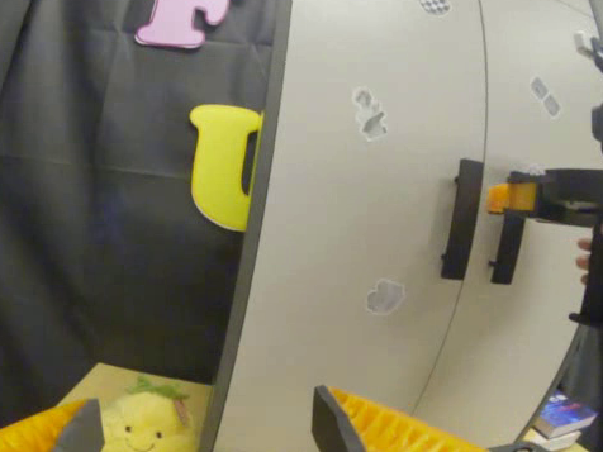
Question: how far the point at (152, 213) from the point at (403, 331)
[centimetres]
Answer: 67.7 cm

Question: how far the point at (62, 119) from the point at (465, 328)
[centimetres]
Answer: 100.6 cm

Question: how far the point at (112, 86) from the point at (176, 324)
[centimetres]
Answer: 71.9 cm

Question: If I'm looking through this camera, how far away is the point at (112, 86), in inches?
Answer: 35.0 in

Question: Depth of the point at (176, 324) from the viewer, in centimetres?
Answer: 96.7 cm

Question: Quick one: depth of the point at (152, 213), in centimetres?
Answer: 92.7 cm

